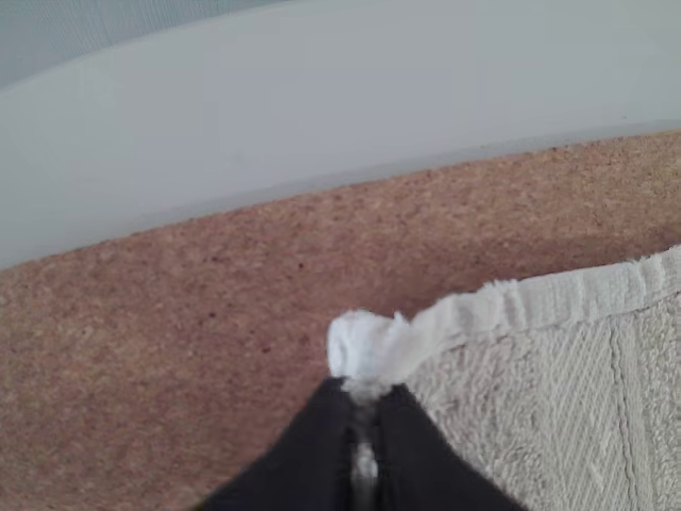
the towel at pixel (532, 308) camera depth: 130 mm
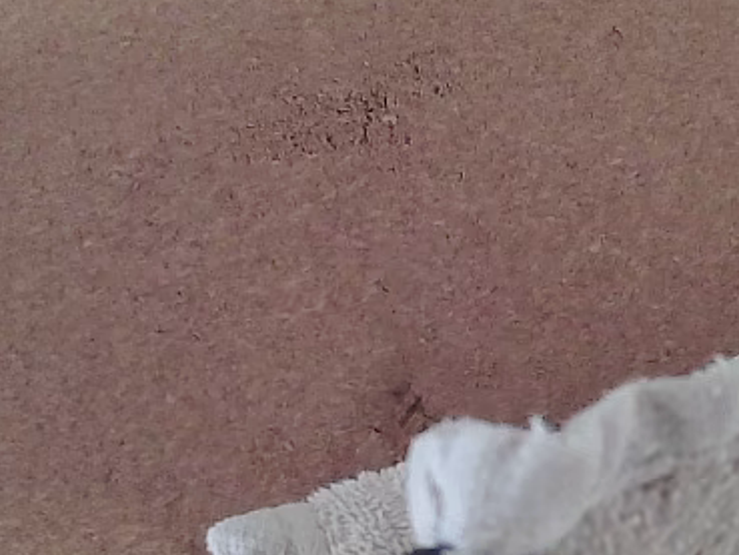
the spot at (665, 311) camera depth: 224 mm
